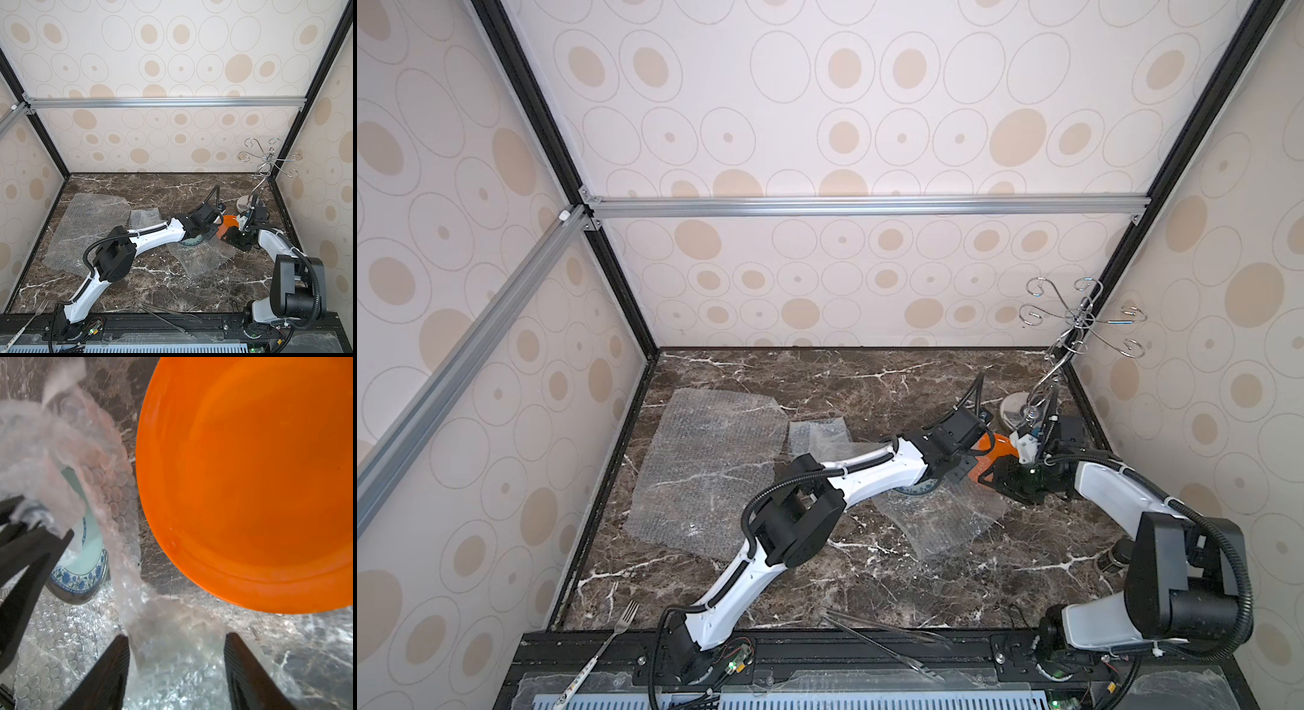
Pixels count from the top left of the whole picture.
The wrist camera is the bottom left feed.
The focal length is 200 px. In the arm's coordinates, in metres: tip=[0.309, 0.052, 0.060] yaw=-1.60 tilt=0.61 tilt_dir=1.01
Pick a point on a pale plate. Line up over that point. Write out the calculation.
Pale plate: at (90, 552)
Going straight down, the gripper lands at: (215, 598)
Offset right in the image: about -0.131 m
Offset up in the image: about 0.012 m
Image right, in the arm's axes = (cos(yaw), sin(yaw)) = (cos(-1.60), sin(-1.60)) = (-0.029, -1.000)
Image up, in the arm's axes = (-sin(yaw), cos(yaw)) = (1.000, -0.029)
Move = offset right * image right + offset up * image up = -0.131 * (-0.029, -1.000) + 0.012 * (1.000, -0.029) = (0.016, 0.131) m
New position = tip + move = (0.309, 0.052) + (0.016, 0.131) = (0.325, 0.183) m
Distance to move = sqrt(0.016^2 + 0.131^2) = 0.132 m
Lined up before moving (within 0.02 m)? 0.132 >= 0.02, so no
